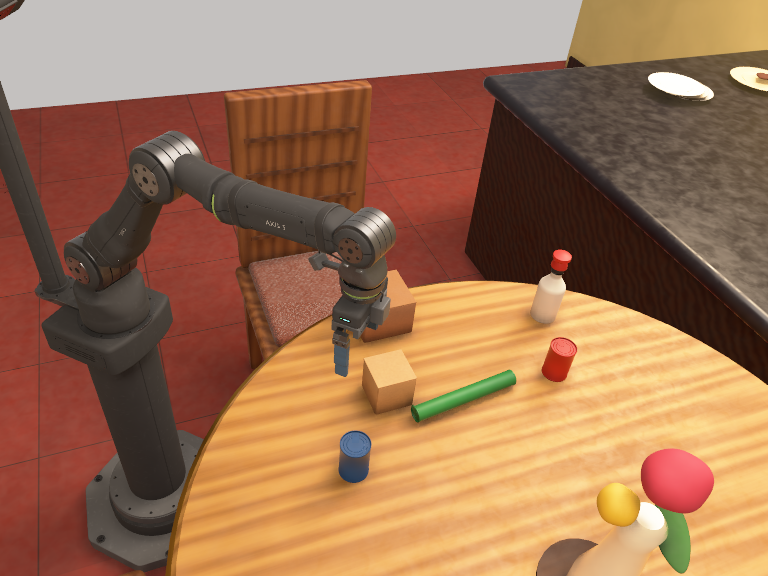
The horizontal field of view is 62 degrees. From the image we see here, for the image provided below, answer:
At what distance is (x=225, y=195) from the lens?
100.2cm

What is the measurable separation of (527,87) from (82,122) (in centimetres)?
274.2

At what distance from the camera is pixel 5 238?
2.997 meters

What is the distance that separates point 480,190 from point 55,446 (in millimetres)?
1984

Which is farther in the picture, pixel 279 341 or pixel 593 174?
pixel 593 174

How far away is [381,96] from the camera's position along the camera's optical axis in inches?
174.99

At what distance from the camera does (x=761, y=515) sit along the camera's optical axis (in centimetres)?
128.4

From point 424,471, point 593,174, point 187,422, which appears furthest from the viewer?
point 187,422

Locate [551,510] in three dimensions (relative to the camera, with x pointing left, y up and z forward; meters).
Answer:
(-0.330, -0.438, 1.257)

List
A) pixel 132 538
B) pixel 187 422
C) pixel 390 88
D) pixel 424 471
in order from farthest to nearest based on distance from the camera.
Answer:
pixel 390 88 > pixel 187 422 > pixel 132 538 > pixel 424 471

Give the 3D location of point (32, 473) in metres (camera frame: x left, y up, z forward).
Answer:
(1.161, -0.613, 2.109)

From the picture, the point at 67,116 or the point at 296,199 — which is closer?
the point at 296,199

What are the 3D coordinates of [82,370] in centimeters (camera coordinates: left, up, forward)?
(115.5, -31.6, 244.6)

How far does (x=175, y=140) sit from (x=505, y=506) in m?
0.914

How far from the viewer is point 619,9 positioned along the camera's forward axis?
445.9 centimetres

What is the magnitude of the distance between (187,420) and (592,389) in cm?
146.9

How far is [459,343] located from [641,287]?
80.2 cm

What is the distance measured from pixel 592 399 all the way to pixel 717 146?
1.315 meters

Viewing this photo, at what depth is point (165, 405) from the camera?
5.684ft

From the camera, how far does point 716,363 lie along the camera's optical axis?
1.597m

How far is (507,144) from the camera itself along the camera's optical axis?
262.3 centimetres

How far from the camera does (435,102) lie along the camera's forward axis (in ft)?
14.561
